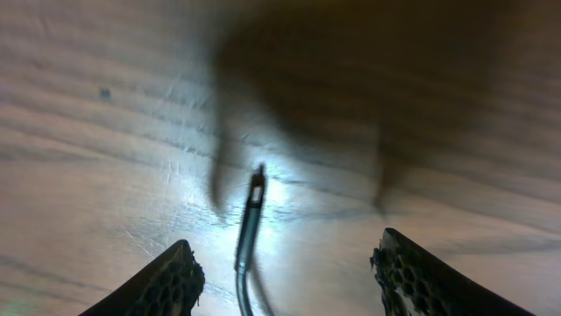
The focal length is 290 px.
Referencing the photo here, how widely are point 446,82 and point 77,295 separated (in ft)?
0.604

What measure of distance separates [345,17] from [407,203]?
0.071 m

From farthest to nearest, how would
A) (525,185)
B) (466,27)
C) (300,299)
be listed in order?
(300,299), (525,185), (466,27)

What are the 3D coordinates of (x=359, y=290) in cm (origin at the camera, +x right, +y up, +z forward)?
(3.8, -6.2, 13.0)

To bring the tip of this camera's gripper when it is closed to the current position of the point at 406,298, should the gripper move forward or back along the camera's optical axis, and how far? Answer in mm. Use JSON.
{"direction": "back", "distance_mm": 29}

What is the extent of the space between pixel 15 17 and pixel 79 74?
0.022 meters

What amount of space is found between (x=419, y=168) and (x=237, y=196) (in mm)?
69

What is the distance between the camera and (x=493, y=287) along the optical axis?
126mm

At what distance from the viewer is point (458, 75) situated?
9.0 cm

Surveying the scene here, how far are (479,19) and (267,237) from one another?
0.104 metres

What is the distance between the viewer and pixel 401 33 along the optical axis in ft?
0.282

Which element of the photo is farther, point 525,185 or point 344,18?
point 525,185

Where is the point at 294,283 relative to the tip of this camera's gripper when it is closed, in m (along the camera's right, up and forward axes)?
(0.008, -0.023, 0.035)

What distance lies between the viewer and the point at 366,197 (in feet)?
0.359

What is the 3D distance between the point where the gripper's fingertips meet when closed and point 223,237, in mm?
34

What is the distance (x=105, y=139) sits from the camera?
10.3 centimetres

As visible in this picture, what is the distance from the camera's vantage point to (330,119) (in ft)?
0.320

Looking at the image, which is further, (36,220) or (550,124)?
(36,220)

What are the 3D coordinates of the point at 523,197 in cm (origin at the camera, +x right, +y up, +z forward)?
(9.4, -1.6, 10.7)

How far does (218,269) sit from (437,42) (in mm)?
122

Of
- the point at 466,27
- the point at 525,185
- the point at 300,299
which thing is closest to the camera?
the point at 466,27

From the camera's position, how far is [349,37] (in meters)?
0.087

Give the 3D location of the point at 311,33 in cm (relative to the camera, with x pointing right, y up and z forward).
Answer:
(1.0, 3.8, 8.7)

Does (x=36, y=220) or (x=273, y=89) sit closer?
(x=273, y=89)

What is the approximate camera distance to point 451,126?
9.7 cm

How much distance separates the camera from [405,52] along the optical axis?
8.8 centimetres

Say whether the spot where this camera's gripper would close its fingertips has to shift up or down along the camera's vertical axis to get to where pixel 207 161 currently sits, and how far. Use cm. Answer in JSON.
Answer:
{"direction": "up", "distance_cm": 3.3}
